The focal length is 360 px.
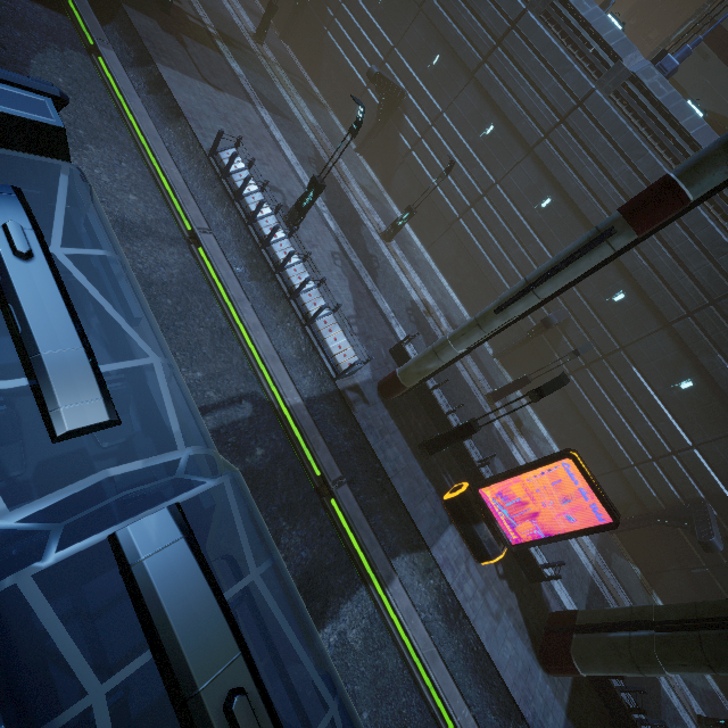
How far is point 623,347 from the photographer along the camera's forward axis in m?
20.0

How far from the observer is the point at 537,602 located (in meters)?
13.9

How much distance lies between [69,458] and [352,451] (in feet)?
28.2

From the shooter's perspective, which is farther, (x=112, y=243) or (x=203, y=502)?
(x=112, y=243)

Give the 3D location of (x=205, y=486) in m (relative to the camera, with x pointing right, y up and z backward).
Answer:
(-1.63, -1.26, -3.75)

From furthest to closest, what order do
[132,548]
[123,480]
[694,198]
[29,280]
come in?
[694,198] → [123,480] → [29,280] → [132,548]

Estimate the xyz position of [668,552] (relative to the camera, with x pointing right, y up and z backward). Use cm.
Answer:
(1703, -1054, -2038)

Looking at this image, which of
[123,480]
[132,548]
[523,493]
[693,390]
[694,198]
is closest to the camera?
[132,548]

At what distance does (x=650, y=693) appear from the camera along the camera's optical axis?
51.1 feet

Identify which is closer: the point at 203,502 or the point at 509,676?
the point at 203,502

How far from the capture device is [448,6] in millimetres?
21766

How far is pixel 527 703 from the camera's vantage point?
36.5 feet

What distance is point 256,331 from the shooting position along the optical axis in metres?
12.3

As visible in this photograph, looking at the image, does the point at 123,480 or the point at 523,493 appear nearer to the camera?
the point at 123,480

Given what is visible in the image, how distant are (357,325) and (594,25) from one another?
1975 centimetres

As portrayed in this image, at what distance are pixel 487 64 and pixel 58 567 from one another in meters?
28.4

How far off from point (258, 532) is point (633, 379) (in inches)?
802

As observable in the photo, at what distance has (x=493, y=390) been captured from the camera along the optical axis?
21.0 m

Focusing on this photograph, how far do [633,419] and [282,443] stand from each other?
1934 cm

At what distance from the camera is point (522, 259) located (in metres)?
21.9

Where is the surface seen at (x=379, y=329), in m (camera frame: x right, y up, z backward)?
(0.70, 1.58, -16.56)

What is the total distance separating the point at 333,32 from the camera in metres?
26.7

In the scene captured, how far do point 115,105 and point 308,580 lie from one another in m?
18.9
